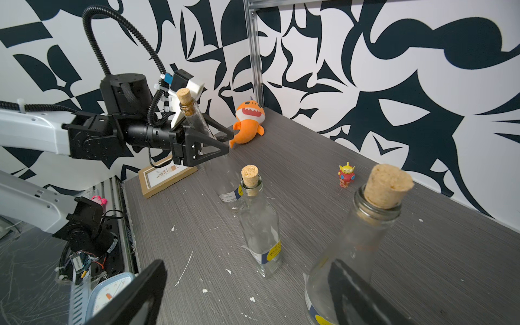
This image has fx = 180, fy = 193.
[request] Gripper vs the cork at <389, 184> in the camera picture: move up or move down to point straight at it?
[reply] up
[request] For alignment with the bottle at <374, 212>, how much vertical motion in the tool frame does the gripper need? (Unit: metres) Count down as positive.
[reply] -0.005
[request] distance gripper fingertips→the yellow label at <275, 251>? (Unit: metres)
[reply] 0.255
[request] For the next grasp on the bottle at <374, 212>, shift left or shift right?
[reply] right
[request] To center the gripper on the cork at <389, 184>, go left or right?
[reply] right
[request] How far is the cork at <389, 184> from where the picture was taken? (Unit: metres)
[reply] 0.110
